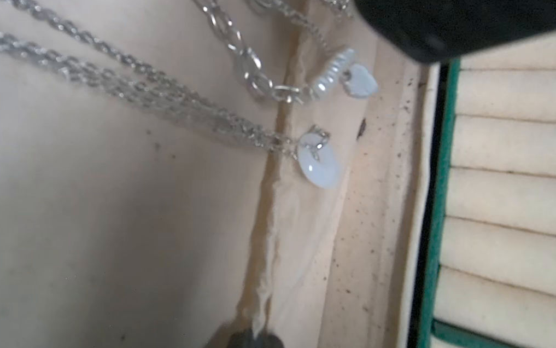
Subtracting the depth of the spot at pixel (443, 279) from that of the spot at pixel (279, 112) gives -2.9cm.
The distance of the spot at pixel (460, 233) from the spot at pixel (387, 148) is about 4.1cm.
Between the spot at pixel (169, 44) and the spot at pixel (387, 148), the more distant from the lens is the spot at pixel (387, 148).
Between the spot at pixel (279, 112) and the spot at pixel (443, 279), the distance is 9.1cm.
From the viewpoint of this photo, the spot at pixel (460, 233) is 15.0cm away.
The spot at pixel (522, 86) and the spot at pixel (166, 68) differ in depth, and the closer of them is the spot at pixel (166, 68).
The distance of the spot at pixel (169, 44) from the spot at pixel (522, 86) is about 14.1cm.
